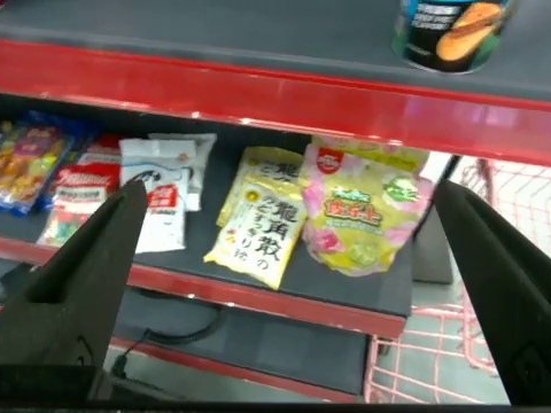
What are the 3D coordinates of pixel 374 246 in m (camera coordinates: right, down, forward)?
(0.146, 0.059, 0.560)

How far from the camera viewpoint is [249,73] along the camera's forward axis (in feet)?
0.821

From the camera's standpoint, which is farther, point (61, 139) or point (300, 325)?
point (300, 325)

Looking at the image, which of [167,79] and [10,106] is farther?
[10,106]

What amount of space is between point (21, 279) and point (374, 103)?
1.138 m

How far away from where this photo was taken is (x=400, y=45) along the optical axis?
24.7cm

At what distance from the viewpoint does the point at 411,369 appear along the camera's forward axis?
0.997 meters

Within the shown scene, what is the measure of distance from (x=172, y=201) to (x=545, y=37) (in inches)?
21.61

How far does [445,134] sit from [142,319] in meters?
0.951

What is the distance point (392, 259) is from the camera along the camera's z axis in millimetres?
646

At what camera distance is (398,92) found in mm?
243

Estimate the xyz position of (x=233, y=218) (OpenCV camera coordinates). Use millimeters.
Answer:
(-73, 21, 652)

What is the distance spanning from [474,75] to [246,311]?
34.10 inches

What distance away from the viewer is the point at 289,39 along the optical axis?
10.23 inches

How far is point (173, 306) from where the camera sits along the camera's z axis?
1012 mm

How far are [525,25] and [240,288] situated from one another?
496mm

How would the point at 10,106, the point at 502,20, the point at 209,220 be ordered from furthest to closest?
the point at 10,106
the point at 209,220
the point at 502,20

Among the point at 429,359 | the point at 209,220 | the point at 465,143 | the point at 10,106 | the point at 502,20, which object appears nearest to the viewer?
the point at 502,20

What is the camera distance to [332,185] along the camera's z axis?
1.731ft

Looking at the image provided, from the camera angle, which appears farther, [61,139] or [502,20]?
[61,139]

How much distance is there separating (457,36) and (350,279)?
0.456m

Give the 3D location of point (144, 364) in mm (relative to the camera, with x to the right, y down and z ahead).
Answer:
(-357, 429, 1000)

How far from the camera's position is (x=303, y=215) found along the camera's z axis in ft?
2.174
